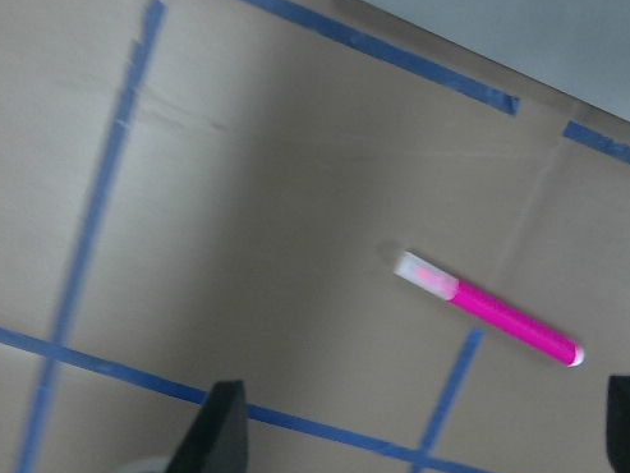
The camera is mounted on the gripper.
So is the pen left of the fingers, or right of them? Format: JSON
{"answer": "right"}
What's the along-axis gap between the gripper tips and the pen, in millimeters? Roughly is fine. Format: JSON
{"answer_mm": 217}
